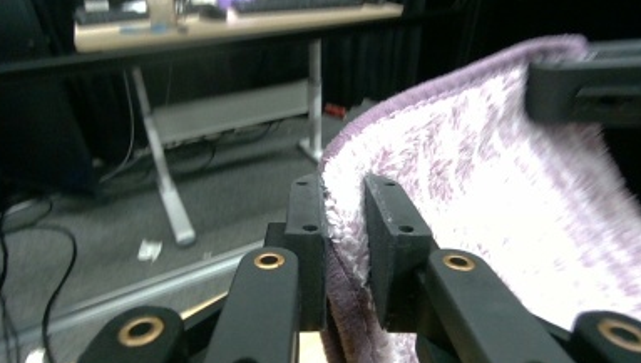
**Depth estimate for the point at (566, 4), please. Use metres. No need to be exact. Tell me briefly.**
About 1.1 m.

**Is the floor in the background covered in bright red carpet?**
No, it's grey.

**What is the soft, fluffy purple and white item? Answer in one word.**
Towel

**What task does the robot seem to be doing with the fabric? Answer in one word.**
Folding

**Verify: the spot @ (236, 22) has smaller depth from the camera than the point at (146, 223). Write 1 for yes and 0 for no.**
1

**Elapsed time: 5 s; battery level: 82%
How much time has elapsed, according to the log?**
5 seconds

